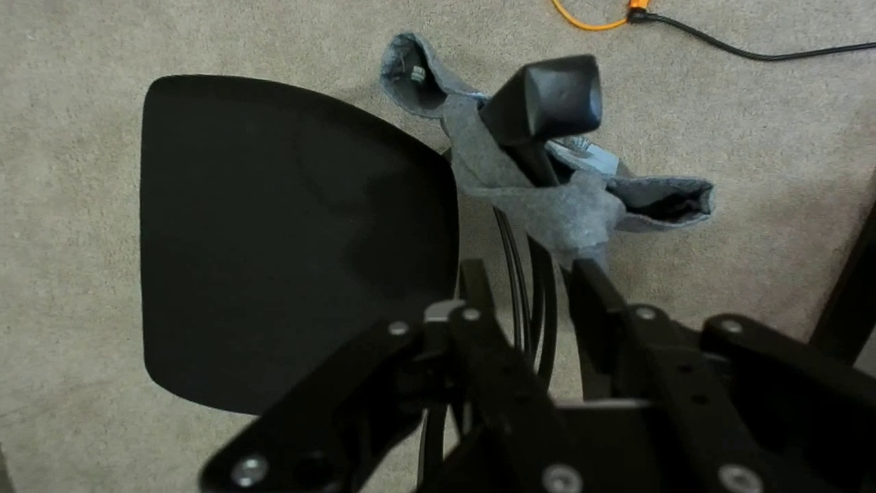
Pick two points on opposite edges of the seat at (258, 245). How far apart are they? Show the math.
Physical size ~ 42.3 cm
Edge pixels: (140, 245), (458, 245)
Apparent size = 458 - 140 = 318 px
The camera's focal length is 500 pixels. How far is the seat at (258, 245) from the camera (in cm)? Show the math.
Distance = focal length * physical size / apparent size = 500 * 42.3 / 318 = 66.5 cm
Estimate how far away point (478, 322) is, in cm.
12.4
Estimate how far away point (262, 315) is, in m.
0.662
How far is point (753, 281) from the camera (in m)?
1.002
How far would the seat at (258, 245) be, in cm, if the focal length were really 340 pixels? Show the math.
Distance = focal length * physical size / apparent size = 340 * 42.3 / 318 = 45.2 cm
